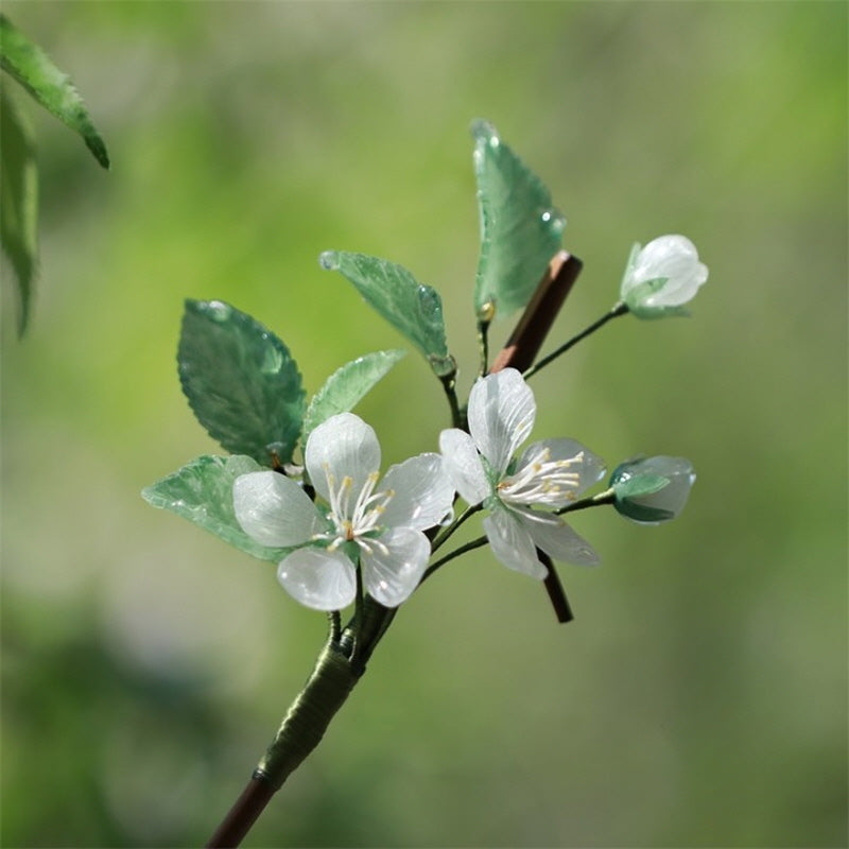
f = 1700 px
What's the distance to pixel [204, 339] from the camera position (m)? 0.231 meters
How far off is the green thread wrapping from whoever took this picture (m)? 0.220 meters
From the camera, how far is the flower petal located at [501, 415] (m)? 0.228 meters
